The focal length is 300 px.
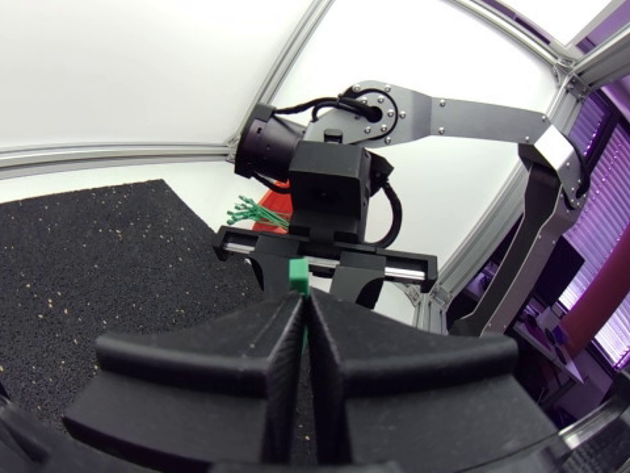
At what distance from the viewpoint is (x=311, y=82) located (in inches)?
30.33

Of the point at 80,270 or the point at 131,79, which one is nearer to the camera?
the point at 80,270

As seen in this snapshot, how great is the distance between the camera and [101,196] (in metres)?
0.391

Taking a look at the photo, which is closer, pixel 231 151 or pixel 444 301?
pixel 444 301

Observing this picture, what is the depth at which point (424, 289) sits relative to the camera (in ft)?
0.661

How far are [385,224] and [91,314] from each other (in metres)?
0.706

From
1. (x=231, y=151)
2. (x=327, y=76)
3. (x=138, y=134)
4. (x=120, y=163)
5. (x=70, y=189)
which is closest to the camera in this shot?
(x=70, y=189)

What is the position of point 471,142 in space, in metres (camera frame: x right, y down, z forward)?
(0.403, -0.231, 0.657)

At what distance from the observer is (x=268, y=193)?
21.30 inches

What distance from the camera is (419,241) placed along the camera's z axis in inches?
30.32

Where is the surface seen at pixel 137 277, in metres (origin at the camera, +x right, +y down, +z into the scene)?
(-0.226, 0.057, 0.330)

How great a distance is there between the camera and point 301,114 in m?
0.805

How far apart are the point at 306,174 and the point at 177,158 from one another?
0.617 meters

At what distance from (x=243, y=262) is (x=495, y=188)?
632 mm

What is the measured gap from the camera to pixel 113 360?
1.46 inches

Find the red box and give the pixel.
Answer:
(276,205)

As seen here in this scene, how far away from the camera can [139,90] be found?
475 millimetres

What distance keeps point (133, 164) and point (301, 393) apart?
0.549 m
